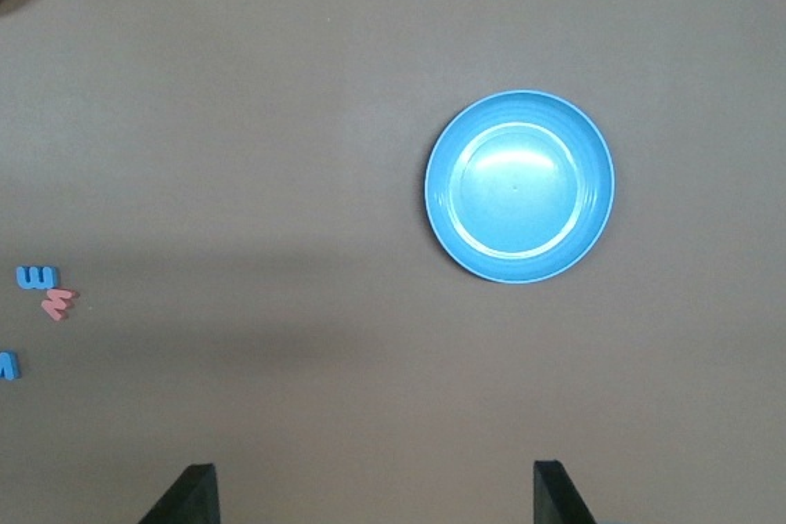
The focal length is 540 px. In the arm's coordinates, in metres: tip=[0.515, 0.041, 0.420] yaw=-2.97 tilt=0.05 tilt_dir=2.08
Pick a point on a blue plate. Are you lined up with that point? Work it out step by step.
Blue plate: pixel (518, 179)
Going straight down, the gripper lands at: (391, 264)
Offset right in the picture ≈ 0.134 m
Offset up in the picture ≈ 0.090 m
Picture right, in the arm's axes = (cos(yaw), sin(yaw)) = (cos(-2.97), sin(-2.97)) = (-0.985, -0.171)
Picture up, in the arm's axes = (-sin(yaw), cos(yaw)) = (0.171, -0.985)
Move = offset right · picture right + offset up · picture up = 0.134 · (-0.985, -0.171) + 0.090 · (0.171, -0.985) = (-0.117, -0.112) m
Goal = tip + move = (0.515, 0.041) + (-0.117, -0.112) = (0.398, -0.071) m
Length of the move = √((-0.117)² + (-0.112)²) = 0.162 m
Lined up (within 0.02 m)? 0.162 ≥ 0.02, so no
